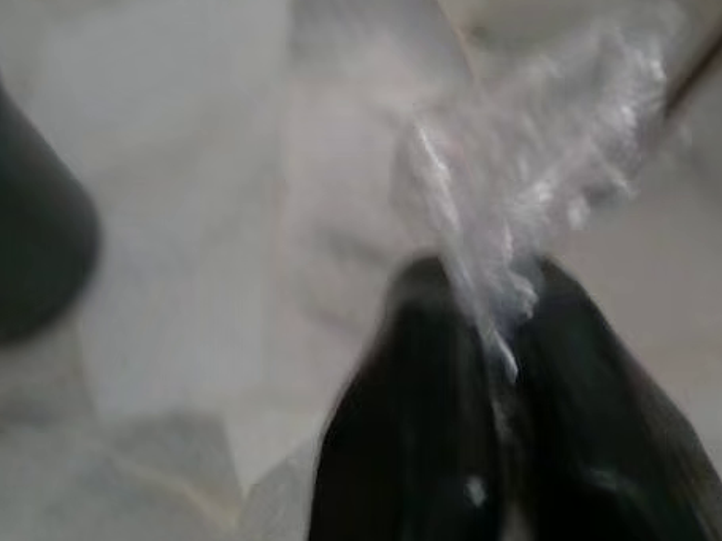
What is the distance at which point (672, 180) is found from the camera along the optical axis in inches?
31.61

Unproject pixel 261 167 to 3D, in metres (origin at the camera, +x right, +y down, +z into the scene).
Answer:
(-0.122, -0.127, 0.784)

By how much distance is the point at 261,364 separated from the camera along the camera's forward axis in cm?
71.0

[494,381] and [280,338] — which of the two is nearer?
[494,381]

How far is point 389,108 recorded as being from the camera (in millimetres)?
798

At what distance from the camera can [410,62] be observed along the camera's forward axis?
81.1cm

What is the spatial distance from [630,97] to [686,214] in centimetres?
80.0

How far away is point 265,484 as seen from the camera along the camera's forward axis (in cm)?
68.0

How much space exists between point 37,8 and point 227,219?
1.262 ft

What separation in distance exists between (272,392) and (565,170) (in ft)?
2.11

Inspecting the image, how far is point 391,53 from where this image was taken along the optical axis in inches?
32.05

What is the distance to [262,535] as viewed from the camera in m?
0.67

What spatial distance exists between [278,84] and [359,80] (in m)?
0.10

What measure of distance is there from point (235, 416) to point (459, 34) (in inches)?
21.55

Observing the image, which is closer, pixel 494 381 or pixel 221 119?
pixel 494 381

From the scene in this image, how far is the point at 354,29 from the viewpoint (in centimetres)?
82.1

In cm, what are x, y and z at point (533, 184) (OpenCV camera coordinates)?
(2.3, -1.2, 8.5)

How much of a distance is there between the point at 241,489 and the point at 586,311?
665 millimetres

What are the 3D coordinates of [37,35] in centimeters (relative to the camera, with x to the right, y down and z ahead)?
(-41.3, -30.1, 82.1)

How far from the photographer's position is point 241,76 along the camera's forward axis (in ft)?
2.66
